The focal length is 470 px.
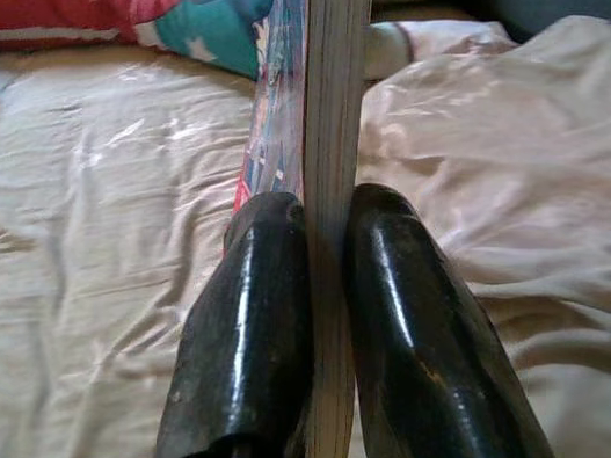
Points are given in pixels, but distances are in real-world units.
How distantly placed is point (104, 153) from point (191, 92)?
192mm

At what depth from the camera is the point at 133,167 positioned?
2.177 feet

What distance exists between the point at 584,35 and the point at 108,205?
65.1 centimetres

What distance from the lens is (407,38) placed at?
764 mm

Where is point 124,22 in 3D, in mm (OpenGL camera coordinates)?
(-347, 395, -857)

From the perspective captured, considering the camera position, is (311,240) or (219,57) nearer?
(311,240)

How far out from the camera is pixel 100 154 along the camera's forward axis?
68.8 cm

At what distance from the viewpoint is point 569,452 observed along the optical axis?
1.005ft

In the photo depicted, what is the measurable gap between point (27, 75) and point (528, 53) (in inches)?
35.02

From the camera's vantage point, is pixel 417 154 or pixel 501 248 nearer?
pixel 501 248

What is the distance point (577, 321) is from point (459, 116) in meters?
0.270

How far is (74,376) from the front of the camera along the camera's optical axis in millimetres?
432

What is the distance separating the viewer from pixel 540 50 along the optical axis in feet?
1.871

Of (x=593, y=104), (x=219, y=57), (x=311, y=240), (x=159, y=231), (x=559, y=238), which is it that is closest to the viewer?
(x=311, y=240)

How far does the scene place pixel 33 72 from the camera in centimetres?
88.6

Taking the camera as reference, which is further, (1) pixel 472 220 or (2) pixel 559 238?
(1) pixel 472 220

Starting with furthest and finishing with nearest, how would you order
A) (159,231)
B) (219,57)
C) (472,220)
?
(219,57) → (159,231) → (472,220)

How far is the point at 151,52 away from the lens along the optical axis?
35.17 inches

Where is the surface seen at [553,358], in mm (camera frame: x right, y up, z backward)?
(173, -91, -325)

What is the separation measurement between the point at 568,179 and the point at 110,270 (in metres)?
0.479

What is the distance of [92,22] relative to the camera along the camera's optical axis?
0.881 meters

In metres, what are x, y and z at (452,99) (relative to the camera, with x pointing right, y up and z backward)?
(0.171, 0.151, -0.529)

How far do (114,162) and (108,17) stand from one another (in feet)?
1.259
